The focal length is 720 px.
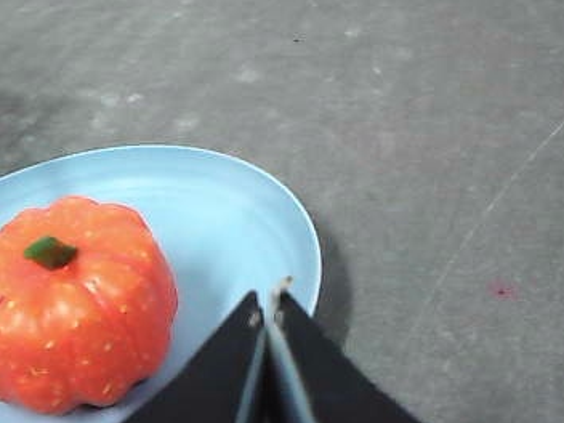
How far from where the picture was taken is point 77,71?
1.667 ft

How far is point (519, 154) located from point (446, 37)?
143mm

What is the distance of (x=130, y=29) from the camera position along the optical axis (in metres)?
0.56

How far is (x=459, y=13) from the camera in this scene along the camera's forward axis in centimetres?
49.9

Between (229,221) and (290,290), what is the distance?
6.0cm

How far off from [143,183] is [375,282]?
0.13 meters

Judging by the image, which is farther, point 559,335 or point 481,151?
point 481,151

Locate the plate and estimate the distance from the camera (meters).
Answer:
(225,209), 0.340 meters

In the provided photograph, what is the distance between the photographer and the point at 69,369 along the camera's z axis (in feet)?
0.79

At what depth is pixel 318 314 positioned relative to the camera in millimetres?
293

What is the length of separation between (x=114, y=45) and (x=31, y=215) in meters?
0.29

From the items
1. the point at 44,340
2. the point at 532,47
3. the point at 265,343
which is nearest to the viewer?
the point at 265,343

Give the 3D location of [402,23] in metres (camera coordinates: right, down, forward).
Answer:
(0.084, -0.132, 0.499)

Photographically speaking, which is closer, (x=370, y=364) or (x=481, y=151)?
(x=370, y=364)

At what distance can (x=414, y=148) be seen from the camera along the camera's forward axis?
37.6 cm

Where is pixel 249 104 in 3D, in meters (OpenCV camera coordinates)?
(-0.020, -0.065, 0.436)

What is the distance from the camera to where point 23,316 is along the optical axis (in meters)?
0.23

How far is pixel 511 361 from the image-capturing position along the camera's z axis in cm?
26.3
